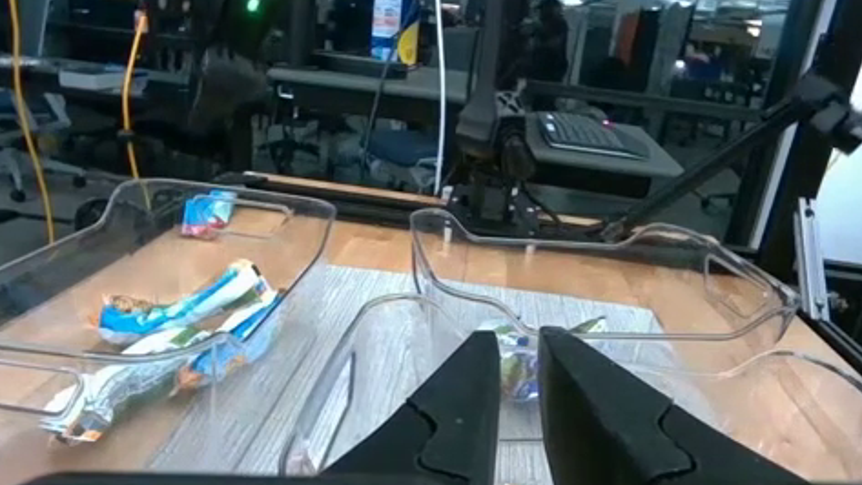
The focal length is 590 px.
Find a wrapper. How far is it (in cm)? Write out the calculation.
Position in the image: (132, 318)
Endpoints: (97, 325), (264, 279)
Apparent size = √((264 − 97)² + (325 − 279)²) = 173 px
Real size ≈ 12.1 cm
Distance from the camera = focal length × real size ÷ apparent size = 590 × 12.1 ÷ 173 = 41.3 cm
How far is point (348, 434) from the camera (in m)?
0.371
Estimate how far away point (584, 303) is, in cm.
60.9
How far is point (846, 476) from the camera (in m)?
0.390
